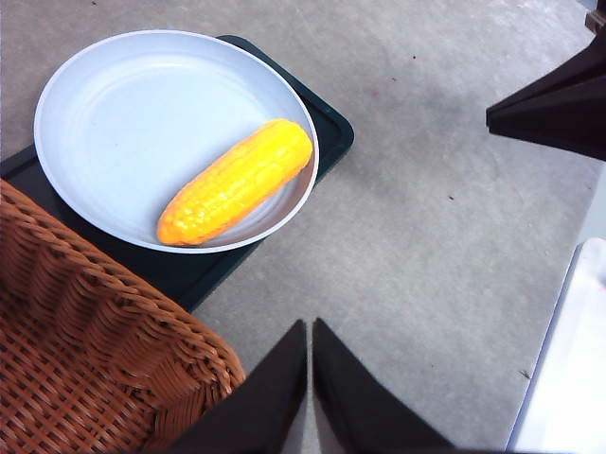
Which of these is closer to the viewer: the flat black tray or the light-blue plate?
The light-blue plate is nearer the lens.

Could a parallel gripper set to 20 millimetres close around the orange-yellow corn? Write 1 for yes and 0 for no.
0

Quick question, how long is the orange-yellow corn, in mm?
About 137 millimetres.

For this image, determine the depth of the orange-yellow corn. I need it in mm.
Close to 300 millimetres.

